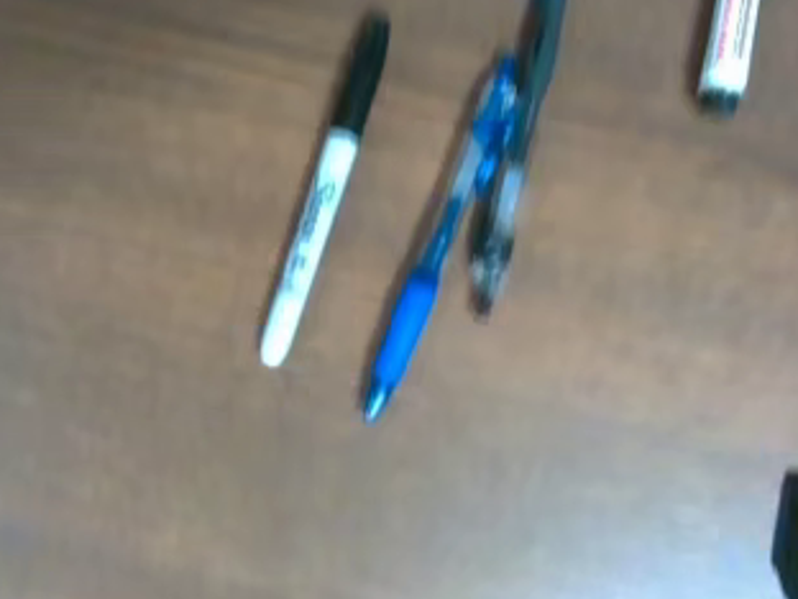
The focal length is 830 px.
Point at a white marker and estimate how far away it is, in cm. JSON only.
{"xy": [336, 157], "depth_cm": 30.8}
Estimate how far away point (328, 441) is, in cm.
30.0
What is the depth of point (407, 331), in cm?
29.8
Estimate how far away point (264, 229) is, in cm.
31.5
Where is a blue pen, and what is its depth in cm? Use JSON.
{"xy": [479, 159], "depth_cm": 31.0}
